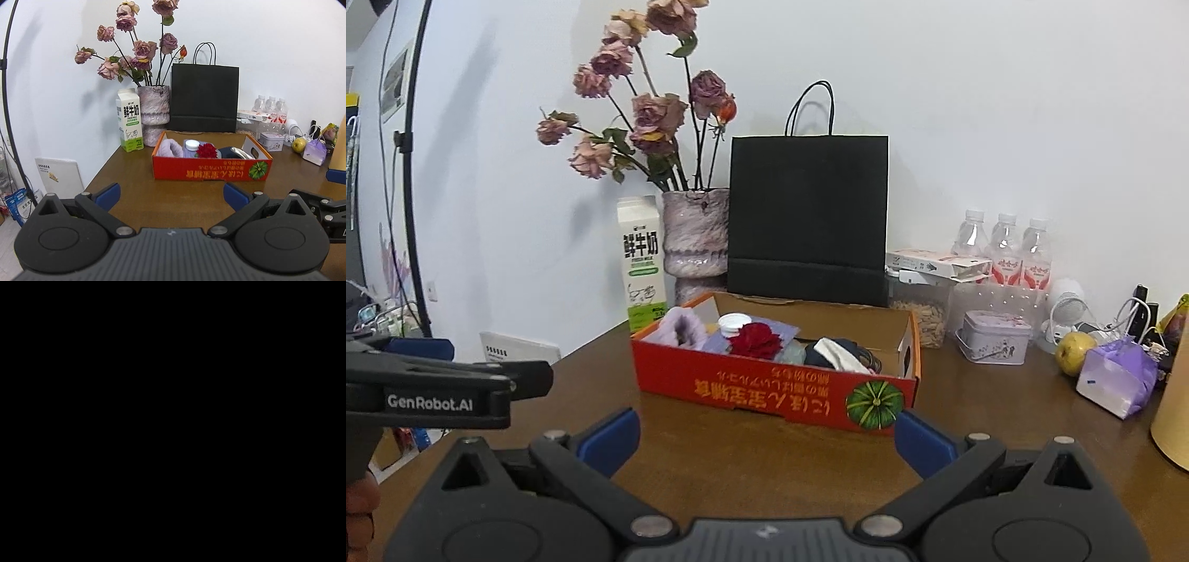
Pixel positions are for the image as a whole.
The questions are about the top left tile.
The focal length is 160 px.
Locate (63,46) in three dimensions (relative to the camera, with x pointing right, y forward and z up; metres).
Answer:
(-0.581, 0.588, 0.519)

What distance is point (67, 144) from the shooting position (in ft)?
2.592

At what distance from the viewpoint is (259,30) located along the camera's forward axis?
53.1cm

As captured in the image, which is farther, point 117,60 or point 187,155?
point 117,60

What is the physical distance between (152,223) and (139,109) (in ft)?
1.342

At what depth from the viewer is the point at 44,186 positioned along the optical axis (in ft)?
3.013

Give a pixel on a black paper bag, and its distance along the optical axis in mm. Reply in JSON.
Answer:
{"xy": [204, 99], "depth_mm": 573}

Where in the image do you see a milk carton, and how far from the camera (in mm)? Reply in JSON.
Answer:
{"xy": [129, 121], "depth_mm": 563}

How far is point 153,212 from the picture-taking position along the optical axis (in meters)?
0.315

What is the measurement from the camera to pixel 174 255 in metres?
0.046

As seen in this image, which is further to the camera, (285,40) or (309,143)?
(285,40)

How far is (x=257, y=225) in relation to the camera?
57 mm

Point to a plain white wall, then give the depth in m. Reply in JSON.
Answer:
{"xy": [270, 43], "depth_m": 0.549}

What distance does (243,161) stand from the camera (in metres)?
0.383

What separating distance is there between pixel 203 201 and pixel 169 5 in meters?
0.491

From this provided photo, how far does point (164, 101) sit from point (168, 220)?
42.5 cm

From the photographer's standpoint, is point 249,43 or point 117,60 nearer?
point 117,60

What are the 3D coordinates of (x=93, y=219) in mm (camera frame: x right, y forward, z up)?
(-39, 67, -38)

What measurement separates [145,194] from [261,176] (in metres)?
0.315

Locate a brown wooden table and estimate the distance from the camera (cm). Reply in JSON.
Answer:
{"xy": [173, 201], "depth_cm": 34.9}

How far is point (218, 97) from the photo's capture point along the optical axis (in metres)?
0.563
